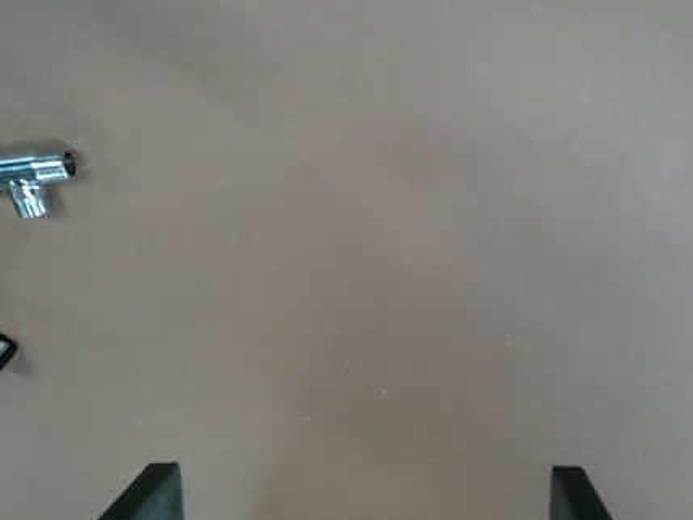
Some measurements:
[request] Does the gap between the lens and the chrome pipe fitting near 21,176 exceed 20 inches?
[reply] No
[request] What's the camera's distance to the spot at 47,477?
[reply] 19.2 inches
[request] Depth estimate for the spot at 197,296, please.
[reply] 16.6 inches
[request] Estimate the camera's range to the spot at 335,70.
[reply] 14.2 inches
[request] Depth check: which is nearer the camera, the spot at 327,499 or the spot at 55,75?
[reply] The spot at 55,75
